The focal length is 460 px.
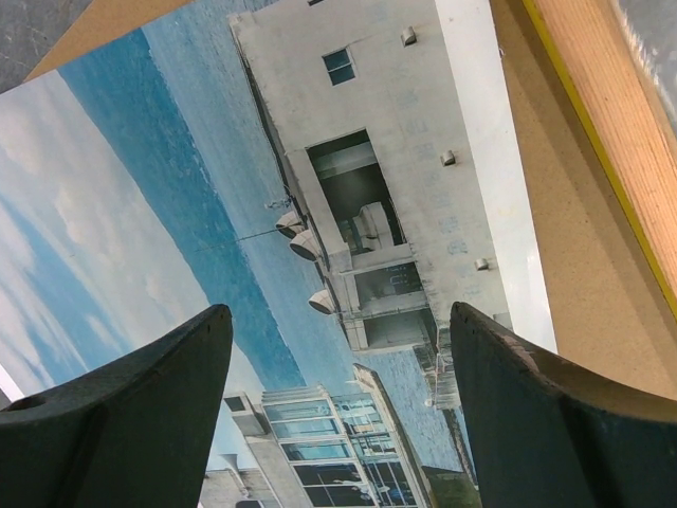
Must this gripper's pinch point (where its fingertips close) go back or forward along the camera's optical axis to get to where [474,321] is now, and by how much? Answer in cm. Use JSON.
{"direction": "back", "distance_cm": 2.8}

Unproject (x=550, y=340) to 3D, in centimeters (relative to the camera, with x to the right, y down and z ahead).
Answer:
(8.1, 3.3, 17.3)

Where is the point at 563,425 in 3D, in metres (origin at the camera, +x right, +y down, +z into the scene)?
(0.035, 0.027, 0.071)

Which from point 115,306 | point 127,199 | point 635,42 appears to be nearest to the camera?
point 635,42

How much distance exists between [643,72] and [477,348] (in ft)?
0.314

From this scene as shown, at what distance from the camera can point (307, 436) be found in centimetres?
22.8

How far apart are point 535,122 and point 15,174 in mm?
210

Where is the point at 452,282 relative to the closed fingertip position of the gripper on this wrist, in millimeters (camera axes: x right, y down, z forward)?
(43, -9, 23)

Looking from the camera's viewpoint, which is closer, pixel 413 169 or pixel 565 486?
pixel 565 486

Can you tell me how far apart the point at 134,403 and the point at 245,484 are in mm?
208

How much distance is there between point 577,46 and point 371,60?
0.060 metres

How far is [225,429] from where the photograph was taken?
0.788 ft

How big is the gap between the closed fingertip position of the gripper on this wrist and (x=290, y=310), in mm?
51

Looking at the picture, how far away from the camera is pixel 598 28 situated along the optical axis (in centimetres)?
12.8

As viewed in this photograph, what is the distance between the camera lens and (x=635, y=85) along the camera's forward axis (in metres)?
0.133

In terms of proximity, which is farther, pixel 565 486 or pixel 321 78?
pixel 321 78

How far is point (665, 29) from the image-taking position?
0.126 m

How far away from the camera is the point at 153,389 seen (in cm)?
8.7

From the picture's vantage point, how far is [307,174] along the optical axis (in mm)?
166

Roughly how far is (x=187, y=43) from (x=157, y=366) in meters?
0.116

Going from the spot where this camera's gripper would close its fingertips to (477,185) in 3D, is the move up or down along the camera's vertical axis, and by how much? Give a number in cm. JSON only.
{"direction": "up", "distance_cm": 4.2}

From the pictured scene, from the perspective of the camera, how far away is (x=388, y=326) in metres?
0.187

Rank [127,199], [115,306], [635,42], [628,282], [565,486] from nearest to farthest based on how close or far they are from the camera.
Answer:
[565,486] → [635,42] → [628,282] → [127,199] → [115,306]

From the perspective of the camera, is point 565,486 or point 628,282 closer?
point 565,486

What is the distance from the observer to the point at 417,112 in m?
0.148

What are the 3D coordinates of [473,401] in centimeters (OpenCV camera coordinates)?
(3.6, 3.9, 12.0)

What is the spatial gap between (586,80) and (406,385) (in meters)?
0.134
